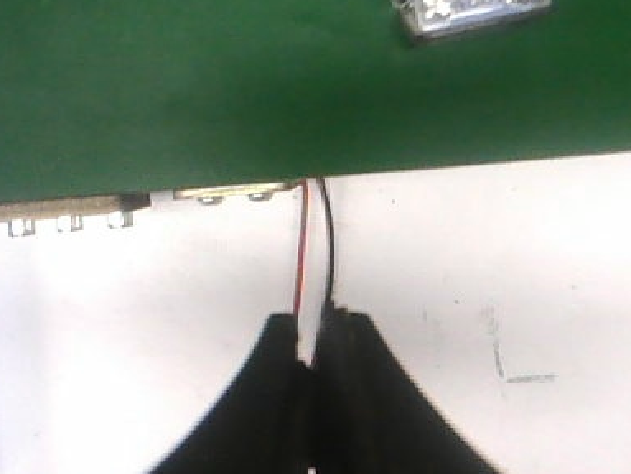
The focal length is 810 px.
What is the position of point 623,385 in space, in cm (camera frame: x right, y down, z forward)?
(11.0, 5.3, 29.4)

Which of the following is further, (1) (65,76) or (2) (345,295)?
(2) (345,295)

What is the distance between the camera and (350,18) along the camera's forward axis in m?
0.223

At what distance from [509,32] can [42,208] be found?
0.459 feet

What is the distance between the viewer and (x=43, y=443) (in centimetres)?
30.3

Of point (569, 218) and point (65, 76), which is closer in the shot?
point (65, 76)

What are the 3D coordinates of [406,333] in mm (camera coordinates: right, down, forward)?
(33, 35, 295)

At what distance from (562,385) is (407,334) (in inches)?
2.29

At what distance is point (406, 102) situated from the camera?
22.4 cm

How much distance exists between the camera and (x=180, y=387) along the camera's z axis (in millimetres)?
300

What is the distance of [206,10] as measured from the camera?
224 millimetres

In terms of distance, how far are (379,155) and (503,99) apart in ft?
0.123

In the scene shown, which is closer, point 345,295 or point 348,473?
point 348,473

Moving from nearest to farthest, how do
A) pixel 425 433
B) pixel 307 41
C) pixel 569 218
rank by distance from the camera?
pixel 425 433 < pixel 307 41 < pixel 569 218

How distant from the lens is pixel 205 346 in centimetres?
29.8

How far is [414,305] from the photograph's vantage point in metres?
0.294

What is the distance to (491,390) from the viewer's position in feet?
0.969

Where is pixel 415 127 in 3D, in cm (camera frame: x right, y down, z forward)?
(2.8, -3.1, 22.4)

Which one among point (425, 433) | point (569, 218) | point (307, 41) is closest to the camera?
point (425, 433)

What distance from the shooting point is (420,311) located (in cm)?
29.4

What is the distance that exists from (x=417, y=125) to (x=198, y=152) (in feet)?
0.204

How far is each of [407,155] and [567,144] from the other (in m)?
0.044
